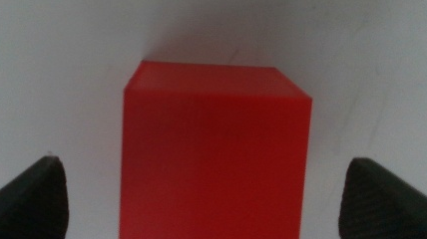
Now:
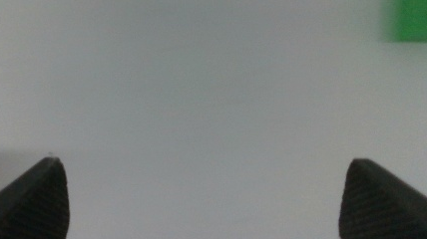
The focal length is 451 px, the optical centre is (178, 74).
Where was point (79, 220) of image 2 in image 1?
out of view
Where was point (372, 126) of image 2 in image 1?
out of view
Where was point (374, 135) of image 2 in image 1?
out of view
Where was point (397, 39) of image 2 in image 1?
out of view
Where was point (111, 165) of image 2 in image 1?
out of view
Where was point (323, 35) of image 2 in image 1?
out of view
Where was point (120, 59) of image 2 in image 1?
out of view
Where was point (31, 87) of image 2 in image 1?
out of view
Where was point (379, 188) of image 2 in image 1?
on the gripper
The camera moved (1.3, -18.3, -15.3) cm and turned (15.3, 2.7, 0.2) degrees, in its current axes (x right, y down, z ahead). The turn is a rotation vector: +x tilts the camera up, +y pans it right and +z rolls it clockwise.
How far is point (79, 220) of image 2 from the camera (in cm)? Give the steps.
In image 1: out of view, so can't triangulate
Estimated depth ~ 31.5 cm
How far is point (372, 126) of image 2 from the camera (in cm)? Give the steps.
In image 1: out of view, so can't triangulate
Estimated depth ~ 32.7 cm
